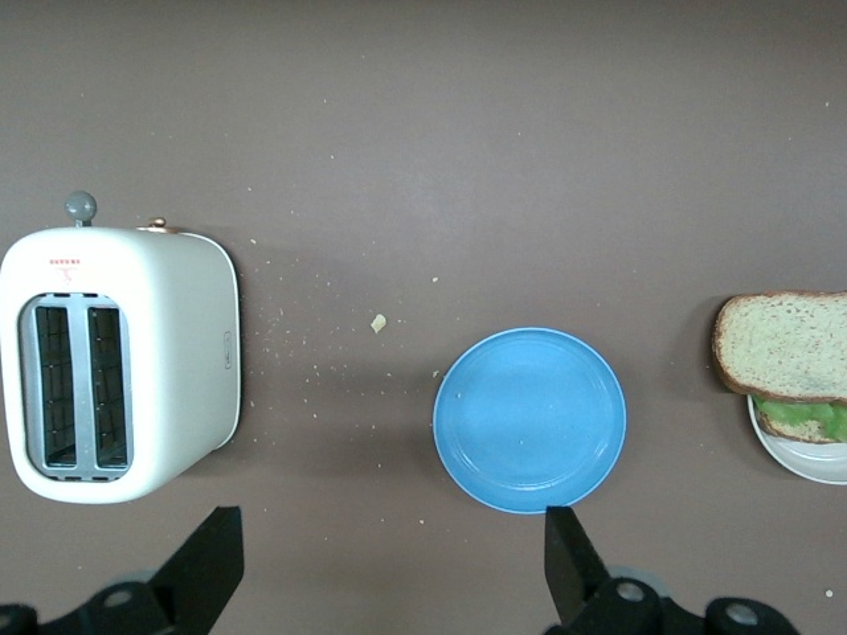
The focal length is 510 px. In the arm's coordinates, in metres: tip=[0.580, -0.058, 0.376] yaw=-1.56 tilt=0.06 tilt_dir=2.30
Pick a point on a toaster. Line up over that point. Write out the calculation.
Toaster: pixel (122, 340)
Where the gripper would land: (435, 334)
Offset right in the image: about -0.234 m
Offset up in the image: about 0.024 m
Image right, in the arm's axes = (cos(yaw), sin(yaw)) = (cos(-1.56), sin(-1.56)) = (0.011, -1.000)
Image up, in the arm's axes = (-sin(yaw), cos(yaw)) = (1.000, 0.011)
Move = offset right * image right + offset up * image up = -0.234 * (0.011, -1.000) + 0.024 * (1.000, 0.011) = (0.021, 0.234) m
New position = tip + move = (0.580, -0.058) + (0.021, 0.234) = (0.601, 0.176) m
Length of the move = sqrt(0.021^2 + 0.234^2) = 0.235 m
Already lined up (within 0.02 m)? 0.235 >= 0.02, so no
